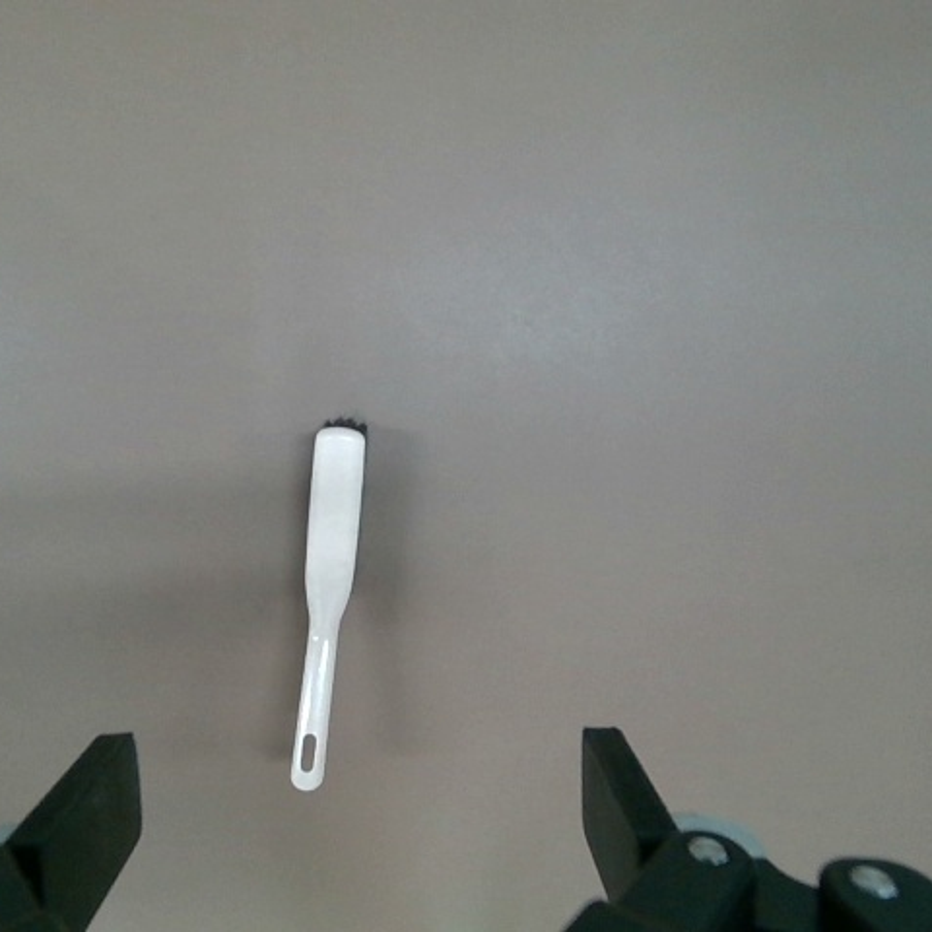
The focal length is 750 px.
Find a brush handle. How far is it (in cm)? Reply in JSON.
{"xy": [321, 649], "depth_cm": 59.6}
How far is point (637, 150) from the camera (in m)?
0.591
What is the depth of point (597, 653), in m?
0.642
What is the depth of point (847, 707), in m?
0.647
